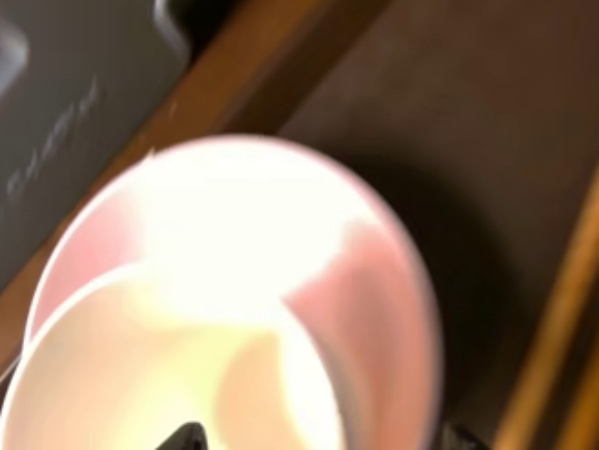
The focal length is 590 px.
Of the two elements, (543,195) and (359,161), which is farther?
(359,161)

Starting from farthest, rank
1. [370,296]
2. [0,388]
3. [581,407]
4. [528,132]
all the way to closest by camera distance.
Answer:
[0,388] > [528,132] > [581,407] > [370,296]

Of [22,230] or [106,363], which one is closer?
[106,363]

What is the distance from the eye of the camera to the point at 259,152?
0.160m

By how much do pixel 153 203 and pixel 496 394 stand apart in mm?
117

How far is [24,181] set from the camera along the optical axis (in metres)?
0.213

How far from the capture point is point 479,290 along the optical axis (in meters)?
0.184

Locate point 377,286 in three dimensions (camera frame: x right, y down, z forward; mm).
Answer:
(19, 15, 145)

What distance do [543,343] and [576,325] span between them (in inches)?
0.43

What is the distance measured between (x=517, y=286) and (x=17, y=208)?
176 millimetres

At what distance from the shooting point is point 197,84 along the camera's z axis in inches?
9.09

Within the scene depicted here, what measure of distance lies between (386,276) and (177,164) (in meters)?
0.067

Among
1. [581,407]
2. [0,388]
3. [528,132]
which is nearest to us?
[581,407]

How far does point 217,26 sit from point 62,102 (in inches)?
2.63

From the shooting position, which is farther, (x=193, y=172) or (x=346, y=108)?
(x=346, y=108)

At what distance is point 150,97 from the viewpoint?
23.0cm

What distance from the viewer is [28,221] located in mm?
225

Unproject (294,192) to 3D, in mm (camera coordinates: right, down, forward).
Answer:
(-1, -9, 158)

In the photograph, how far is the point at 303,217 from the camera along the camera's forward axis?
15.7 cm

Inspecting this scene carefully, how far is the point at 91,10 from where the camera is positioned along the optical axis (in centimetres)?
19.0

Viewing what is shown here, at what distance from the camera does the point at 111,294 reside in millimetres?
138

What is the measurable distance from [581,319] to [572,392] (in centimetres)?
2.2

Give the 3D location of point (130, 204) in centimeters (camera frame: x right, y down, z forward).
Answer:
(-4.9, -0.6, 17.2)
